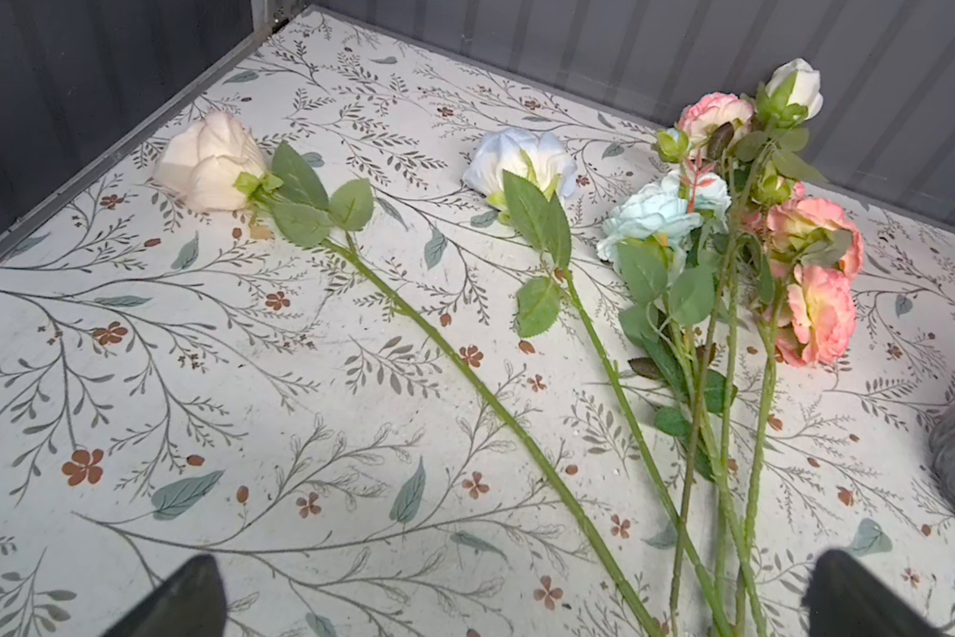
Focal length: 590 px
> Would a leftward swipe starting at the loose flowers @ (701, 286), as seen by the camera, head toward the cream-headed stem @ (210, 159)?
yes
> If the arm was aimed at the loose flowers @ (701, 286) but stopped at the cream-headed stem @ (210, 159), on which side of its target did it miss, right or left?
left
